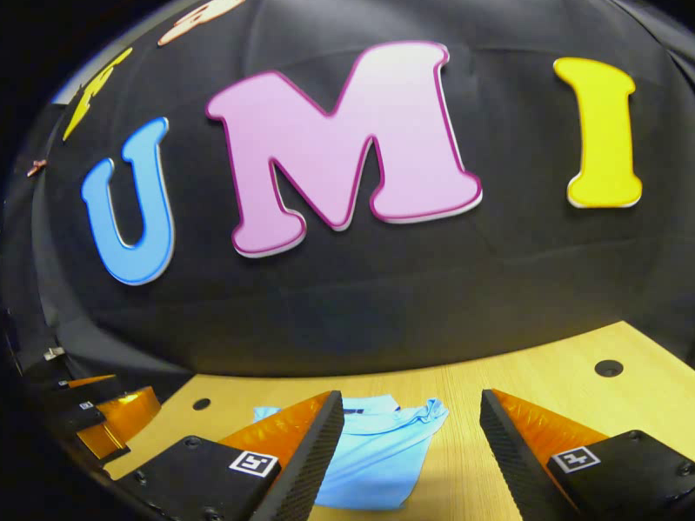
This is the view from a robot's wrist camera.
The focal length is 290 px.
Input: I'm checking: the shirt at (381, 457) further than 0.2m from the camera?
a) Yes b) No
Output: a) Yes
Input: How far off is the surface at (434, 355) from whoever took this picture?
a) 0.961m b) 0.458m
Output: b) 0.458m
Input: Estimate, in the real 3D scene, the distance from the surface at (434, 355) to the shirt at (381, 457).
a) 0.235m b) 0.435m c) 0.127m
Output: a) 0.235m
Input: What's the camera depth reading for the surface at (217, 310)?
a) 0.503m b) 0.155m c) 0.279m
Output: a) 0.503m
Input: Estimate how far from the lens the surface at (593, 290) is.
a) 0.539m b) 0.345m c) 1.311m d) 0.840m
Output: b) 0.345m
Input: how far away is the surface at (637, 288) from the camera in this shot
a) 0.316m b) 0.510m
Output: a) 0.316m
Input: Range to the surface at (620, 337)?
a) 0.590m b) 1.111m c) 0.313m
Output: c) 0.313m
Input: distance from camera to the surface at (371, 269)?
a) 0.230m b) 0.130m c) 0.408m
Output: c) 0.408m
